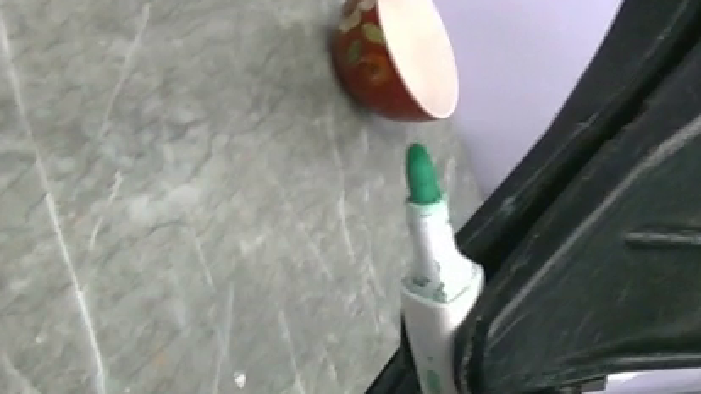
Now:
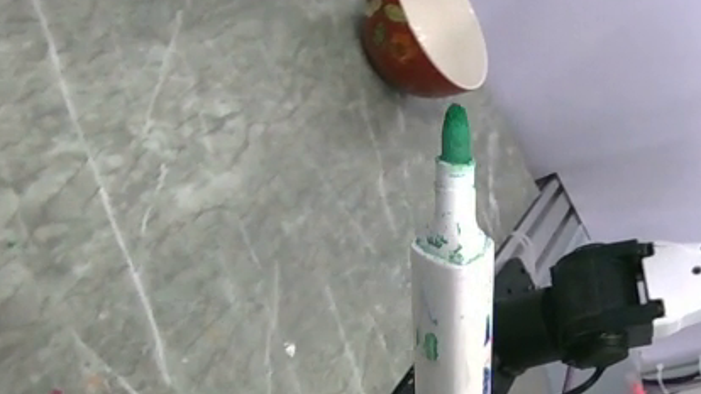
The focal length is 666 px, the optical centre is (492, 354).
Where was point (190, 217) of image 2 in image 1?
[144, 231]
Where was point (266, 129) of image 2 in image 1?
[230, 140]
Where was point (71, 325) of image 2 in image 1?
[3, 349]
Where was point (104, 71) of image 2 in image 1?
[60, 64]
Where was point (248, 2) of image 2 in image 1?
[220, 2]
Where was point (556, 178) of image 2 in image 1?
hidden
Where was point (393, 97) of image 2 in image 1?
[359, 115]
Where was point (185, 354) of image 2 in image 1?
[128, 383]
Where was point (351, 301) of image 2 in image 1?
[304, 329]
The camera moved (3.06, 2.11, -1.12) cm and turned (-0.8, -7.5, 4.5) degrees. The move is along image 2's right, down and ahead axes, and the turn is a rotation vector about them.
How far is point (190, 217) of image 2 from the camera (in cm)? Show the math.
In image 1: (144, 231)
Lens distortion: small
Without the rotation = (144, 231) rotated by (0.8, 7.5, -4.5) degrees = (239, 252)
Parallax in x = 239 - 190 = 49 px
Pixels from centre = 239 - 492 = -253 px
Depth = (focal length × move right - pixels from centre × move ahead) / parallax = (666 × 3.06 - (-253) × (-1.12)) / 49 = (2037.96 - 283.36) / 49 = 1754.6 / 49 = 35.8 cm
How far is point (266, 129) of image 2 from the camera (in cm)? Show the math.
In image 1: (230, 140)
Lens distortion: small
Without the rotation = (230, 140) rotated by (0.8, 7.5, -4.5) degrees = (310, 156)
Parallax in x = 310 - 266 = 44 px
Pixels from centre = 310 - 492 = -182 px
Depth = (focal length × move right - pixels from centre × move ahead) / parallax = (666 × 3.06 - (-182) × (-1.12)) / 44 = (2037.96 - 203.84) / 44 = 1834.12 / 44 = 41.7 cm
